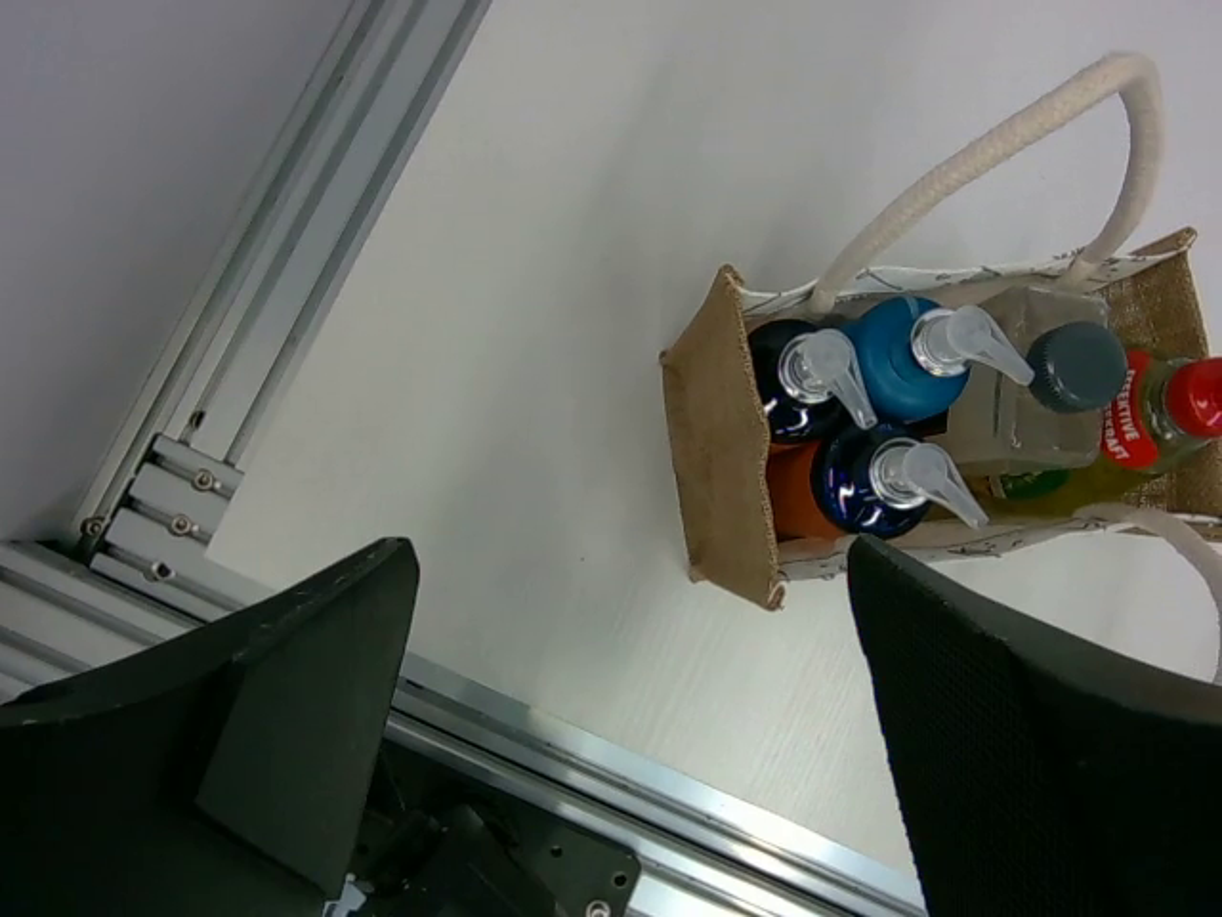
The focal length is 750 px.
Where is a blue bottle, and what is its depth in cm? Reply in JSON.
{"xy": [892, 362], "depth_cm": 32.5}
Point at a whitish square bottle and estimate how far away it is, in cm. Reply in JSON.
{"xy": [1011, 428], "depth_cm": 30.9}
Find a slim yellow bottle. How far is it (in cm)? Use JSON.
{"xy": [1148, 411], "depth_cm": 29.5}
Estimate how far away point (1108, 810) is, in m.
0.07
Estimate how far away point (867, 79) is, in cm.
49.0
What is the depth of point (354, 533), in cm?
44.3
